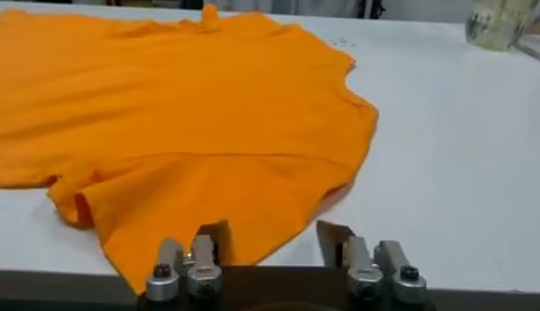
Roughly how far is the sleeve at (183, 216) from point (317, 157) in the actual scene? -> 115 mm
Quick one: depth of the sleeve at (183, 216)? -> 233 mm
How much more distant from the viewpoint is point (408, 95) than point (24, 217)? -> 195 mm
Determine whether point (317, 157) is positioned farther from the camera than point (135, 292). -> yes
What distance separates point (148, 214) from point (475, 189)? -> 234 mm
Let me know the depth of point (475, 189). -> 283 mm
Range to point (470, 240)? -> 238 mm
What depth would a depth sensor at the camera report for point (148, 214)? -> 231 mm
